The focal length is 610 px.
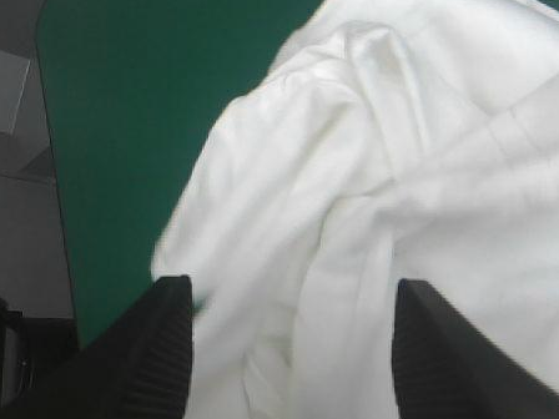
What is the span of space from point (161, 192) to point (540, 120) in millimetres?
228

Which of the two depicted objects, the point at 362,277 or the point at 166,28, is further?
the point at 166,28

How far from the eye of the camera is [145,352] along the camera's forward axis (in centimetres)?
9.1

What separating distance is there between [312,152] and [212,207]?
6.7 cm

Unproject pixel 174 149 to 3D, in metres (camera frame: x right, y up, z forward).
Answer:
(-0.063, 0.036, 0.367)

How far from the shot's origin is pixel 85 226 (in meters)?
0.430

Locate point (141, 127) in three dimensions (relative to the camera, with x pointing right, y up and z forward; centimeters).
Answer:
(-8.9, 5.3, 39.7)

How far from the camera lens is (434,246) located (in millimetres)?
232

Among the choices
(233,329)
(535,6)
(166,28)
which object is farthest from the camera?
(166,28)

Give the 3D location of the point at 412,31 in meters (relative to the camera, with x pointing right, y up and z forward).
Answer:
(0.056, 0.075, 0.254)

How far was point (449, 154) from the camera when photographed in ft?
0.741

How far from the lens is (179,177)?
359mm

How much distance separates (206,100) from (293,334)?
150 mm

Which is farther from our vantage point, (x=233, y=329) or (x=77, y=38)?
(x=77, y=38)

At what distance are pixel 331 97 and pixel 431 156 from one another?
0.060 meters

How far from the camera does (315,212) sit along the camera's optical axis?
10.69 inches

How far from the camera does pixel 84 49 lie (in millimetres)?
476

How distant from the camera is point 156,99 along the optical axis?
391mm

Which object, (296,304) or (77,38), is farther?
(77,38)

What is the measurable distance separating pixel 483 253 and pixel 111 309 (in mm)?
249

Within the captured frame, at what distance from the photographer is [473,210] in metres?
0.219

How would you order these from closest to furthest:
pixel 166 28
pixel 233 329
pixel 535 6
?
1. pixel 535 6
2. pixel 233 329
3. pixel 166 28
